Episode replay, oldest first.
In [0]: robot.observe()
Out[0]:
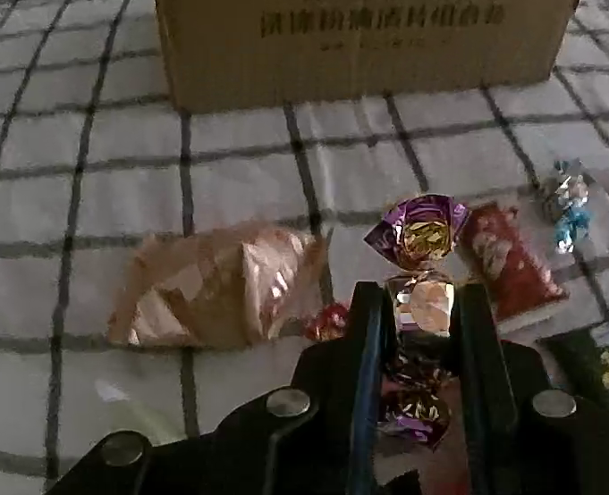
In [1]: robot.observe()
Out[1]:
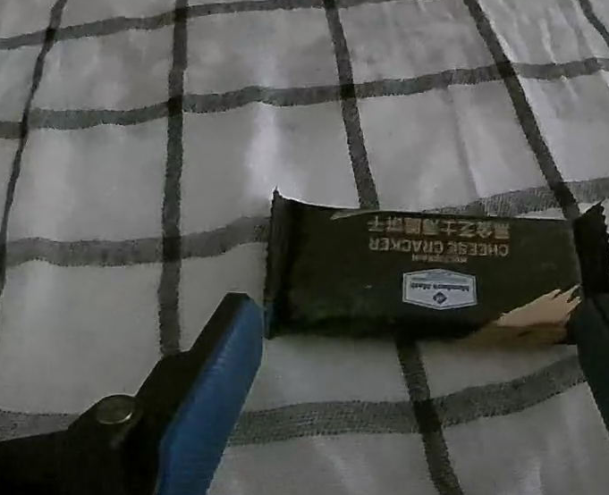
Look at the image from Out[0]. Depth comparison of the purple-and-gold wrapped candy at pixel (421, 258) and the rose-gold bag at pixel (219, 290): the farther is the rose-gold bag.
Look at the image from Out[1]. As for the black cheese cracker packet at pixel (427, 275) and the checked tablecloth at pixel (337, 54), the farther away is the checked tablecloth.
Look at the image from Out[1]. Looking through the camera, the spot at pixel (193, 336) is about 14.0cm away.
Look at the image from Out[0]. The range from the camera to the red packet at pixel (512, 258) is 21.0cm.
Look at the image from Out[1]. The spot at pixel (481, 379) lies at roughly 12.9cm from the camera.
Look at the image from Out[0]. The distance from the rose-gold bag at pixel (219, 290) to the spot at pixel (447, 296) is 9.8cm.
